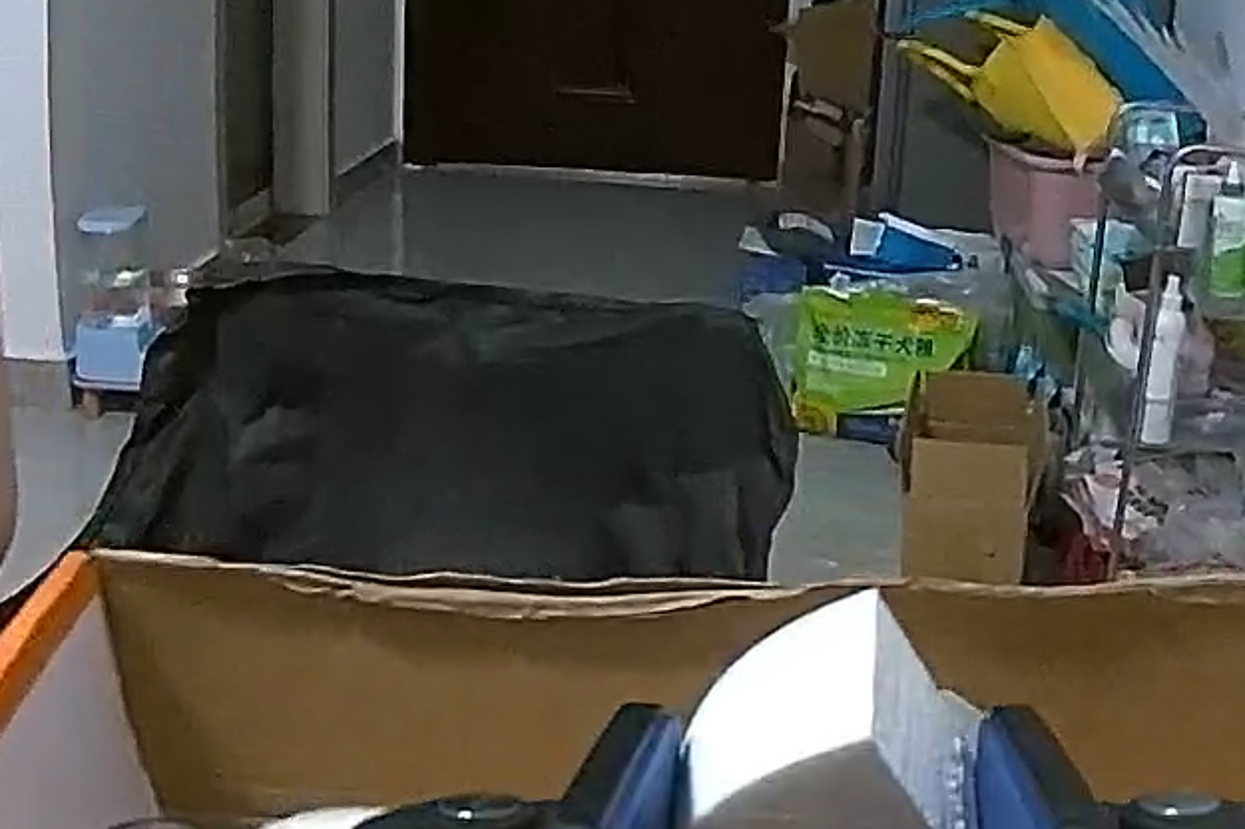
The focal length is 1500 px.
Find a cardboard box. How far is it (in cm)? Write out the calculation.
Location: (979, 443)
Opposite edges: (904, 475), (1039, 481)
Apparent span = sqrt((1039 - 904)^2 + (481 - 475)^2) = 135 px
Real span ≈ 17.8 cm
Distance from the camera = focal length * real span / apparent span = 1500 * 17.8 / 135 = 197.8 cm
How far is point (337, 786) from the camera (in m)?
0.296
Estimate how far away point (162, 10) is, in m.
2.756
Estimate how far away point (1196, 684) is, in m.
0.313
